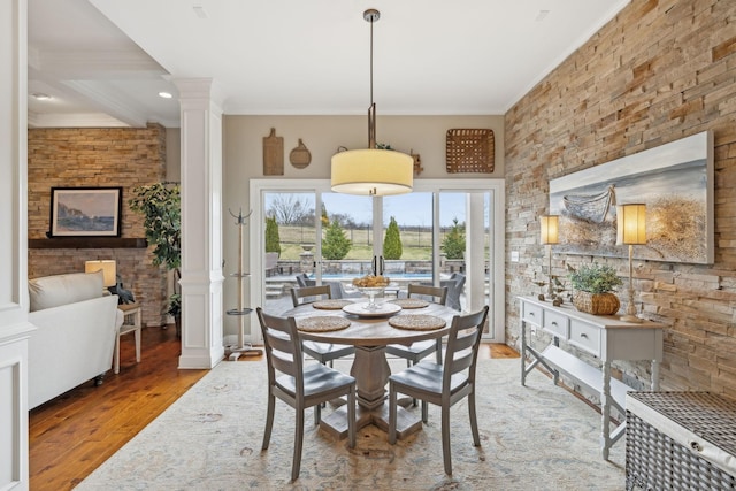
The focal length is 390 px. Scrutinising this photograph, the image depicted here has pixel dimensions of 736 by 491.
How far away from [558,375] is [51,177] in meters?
6.84

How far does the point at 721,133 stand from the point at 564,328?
4.55 feet

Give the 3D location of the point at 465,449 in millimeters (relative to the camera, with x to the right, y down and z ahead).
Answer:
(585, 1226, 2334)

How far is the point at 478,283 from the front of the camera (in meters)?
4.87

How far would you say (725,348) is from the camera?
74.6 inches

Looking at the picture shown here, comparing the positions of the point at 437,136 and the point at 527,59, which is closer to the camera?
the point at 527,59

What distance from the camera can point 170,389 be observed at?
3338 millimetres

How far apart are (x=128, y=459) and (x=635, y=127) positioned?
146 inches

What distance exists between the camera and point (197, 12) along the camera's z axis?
2662 millimetres

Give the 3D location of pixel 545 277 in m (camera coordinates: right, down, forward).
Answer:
(1.67, 0.30, 3.63)

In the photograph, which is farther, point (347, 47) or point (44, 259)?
point (44, 259)

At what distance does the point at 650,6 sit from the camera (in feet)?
7.68

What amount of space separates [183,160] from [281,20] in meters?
1.78

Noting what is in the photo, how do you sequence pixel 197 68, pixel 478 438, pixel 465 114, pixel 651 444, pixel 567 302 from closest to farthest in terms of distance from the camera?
pixel 651 444
pixel 478 438
pixel 567 302
pixel 197 68
pixel 465 114

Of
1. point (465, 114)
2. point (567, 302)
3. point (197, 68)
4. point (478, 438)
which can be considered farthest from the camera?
point (465, 114)

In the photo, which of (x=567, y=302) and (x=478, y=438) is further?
(x=567, y=302)

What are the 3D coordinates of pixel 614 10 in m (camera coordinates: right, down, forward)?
(1.66, -1.58, 2.61)

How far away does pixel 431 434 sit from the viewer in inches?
98.0

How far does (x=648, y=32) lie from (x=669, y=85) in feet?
1.35

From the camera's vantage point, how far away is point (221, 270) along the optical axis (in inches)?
165

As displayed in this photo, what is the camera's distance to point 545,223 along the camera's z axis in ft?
10.6

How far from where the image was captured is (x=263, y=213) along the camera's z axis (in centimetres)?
473

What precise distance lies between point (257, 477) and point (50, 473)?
3.83 feet
